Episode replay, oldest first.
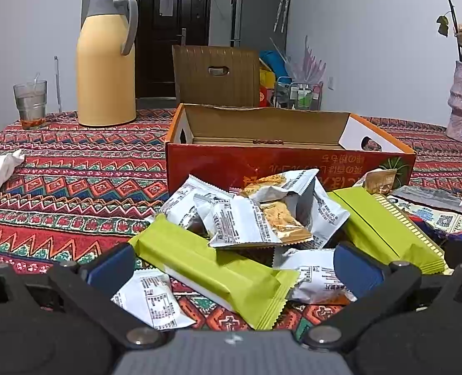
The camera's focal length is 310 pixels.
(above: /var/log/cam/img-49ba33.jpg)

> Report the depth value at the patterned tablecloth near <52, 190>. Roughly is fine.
36 centimetres
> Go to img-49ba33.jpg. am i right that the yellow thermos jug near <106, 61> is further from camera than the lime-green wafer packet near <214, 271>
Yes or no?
Yes
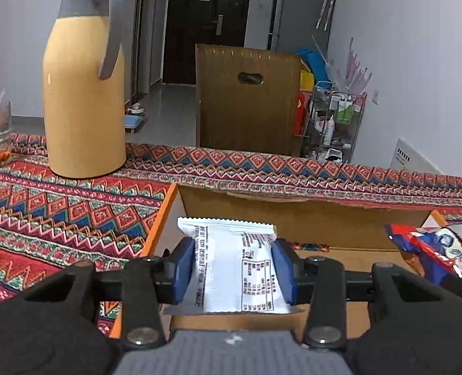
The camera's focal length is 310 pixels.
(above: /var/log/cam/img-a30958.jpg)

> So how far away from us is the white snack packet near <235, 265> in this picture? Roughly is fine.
14 centimetres
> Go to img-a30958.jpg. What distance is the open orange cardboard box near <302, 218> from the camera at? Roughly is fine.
35 centimetres
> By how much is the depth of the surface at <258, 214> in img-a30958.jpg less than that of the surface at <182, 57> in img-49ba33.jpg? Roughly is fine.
84 centimetres
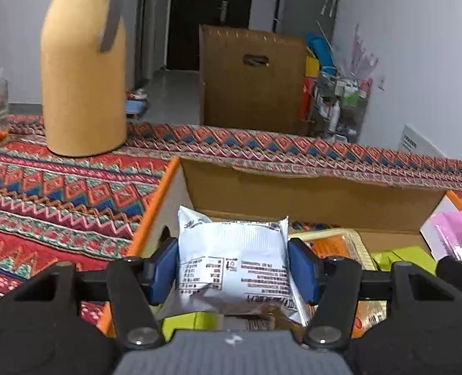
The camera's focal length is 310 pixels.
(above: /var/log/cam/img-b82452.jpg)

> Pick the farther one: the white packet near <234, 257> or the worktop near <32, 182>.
The worktop
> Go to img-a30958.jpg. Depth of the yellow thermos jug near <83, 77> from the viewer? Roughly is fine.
38 centimetres
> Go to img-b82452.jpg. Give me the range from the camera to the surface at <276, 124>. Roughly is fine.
109 centimetres
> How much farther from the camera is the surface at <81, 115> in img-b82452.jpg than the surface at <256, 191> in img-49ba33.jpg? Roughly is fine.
10 centimetres
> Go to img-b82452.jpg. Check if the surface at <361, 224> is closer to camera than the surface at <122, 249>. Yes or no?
No
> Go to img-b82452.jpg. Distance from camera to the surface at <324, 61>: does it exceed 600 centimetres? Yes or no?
No
